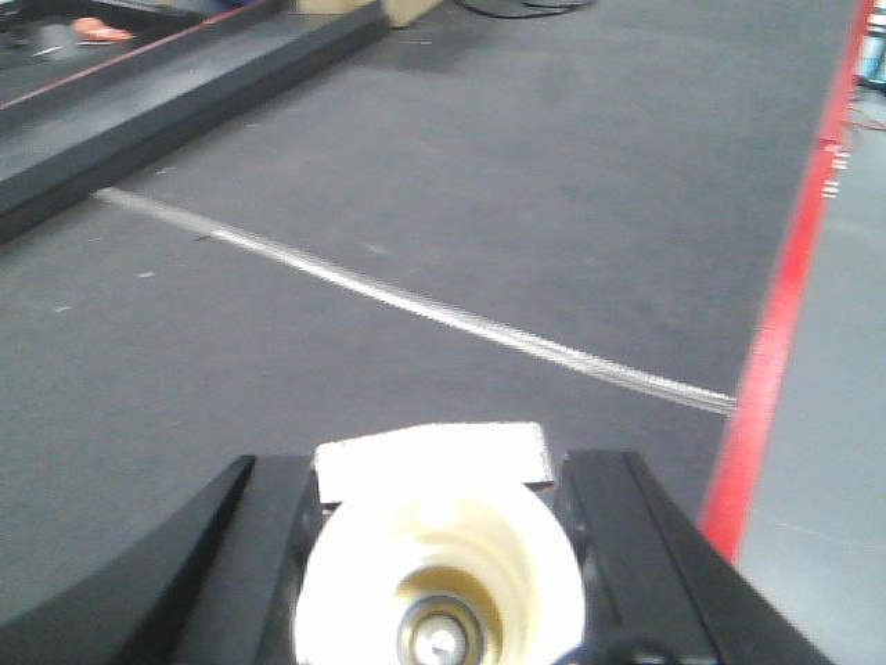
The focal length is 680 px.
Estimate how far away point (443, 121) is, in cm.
110.3
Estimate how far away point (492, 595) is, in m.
0.13
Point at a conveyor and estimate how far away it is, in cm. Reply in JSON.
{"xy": [485, 180], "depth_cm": 94.9}
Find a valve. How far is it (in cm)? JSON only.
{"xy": [440, 554], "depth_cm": 19.2}
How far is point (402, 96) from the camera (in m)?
1.18
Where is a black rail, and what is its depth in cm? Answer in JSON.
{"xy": [152, 111], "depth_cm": 99.3}
